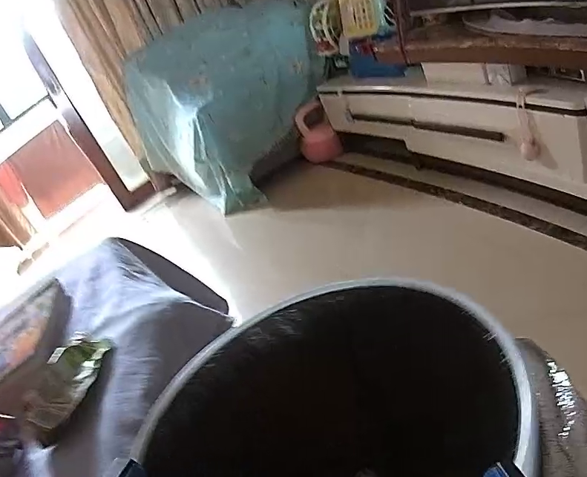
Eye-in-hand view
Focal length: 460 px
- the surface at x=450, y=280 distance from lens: 0.98 m.
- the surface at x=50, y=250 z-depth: 2.95 m.
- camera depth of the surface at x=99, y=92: 2.21 m.
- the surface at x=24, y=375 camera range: 0.37 m.
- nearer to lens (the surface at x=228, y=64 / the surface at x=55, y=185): The surface at x=228, y=64.
